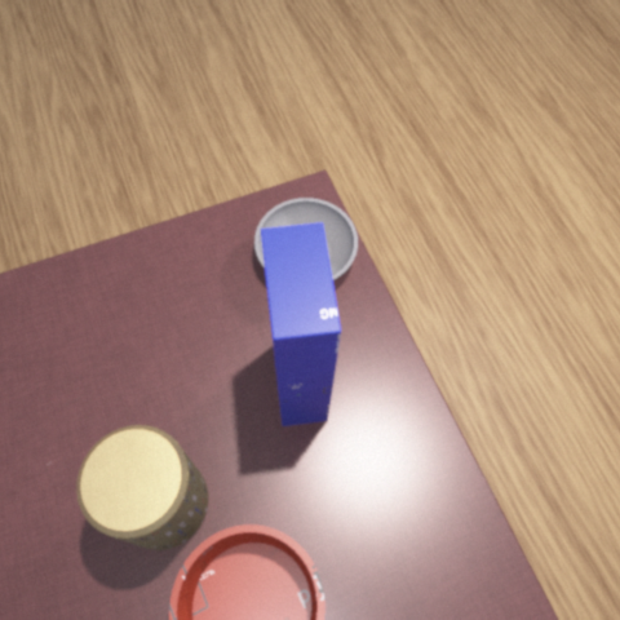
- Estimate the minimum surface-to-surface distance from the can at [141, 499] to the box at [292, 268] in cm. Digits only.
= 7.8
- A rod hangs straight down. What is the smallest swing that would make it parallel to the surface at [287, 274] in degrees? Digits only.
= 90
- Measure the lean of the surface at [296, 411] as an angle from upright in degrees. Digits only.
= 0
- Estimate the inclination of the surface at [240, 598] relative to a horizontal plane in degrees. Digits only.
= 0
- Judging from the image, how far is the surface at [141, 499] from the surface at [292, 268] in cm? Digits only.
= 18.1
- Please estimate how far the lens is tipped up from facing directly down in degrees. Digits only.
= 26
